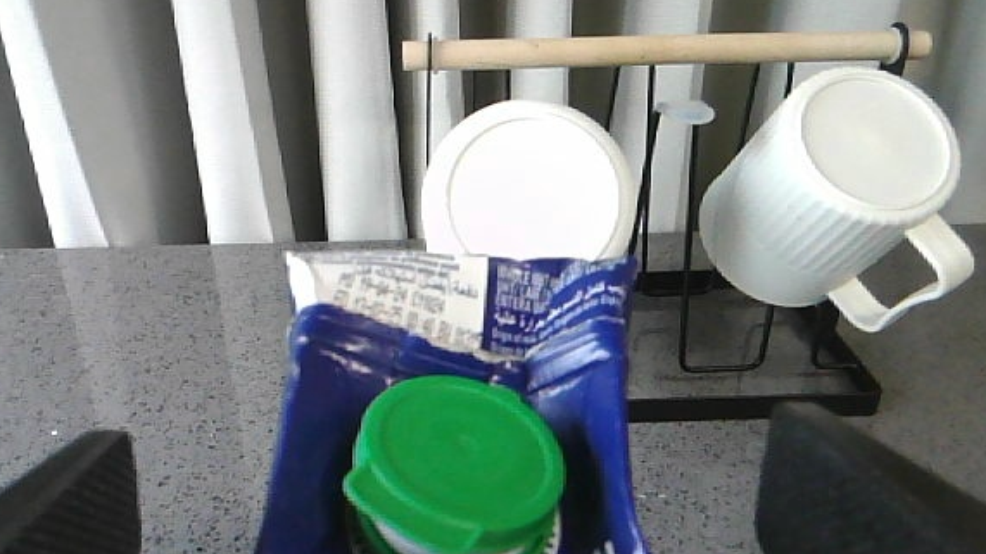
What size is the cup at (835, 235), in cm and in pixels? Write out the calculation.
True span ≈ 11.1 cm
Endpoints: (776, 304), (942, 112)
Apparent span = √((942 − 776)² + (304 − 112)²) = 254 px
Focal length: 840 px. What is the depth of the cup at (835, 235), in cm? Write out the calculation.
Distance from the camera = focal length × true span / apparent span = 840 × 11.1 / 254 = 36.7 cm
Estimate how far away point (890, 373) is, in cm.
45.2
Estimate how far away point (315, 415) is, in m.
0.127
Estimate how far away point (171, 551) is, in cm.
35.1
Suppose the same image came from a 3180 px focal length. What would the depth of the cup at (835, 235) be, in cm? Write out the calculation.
Distance from the camera = focal length × true span / apparent span = 3180 × 11.1 / 254 = 139.0 cm
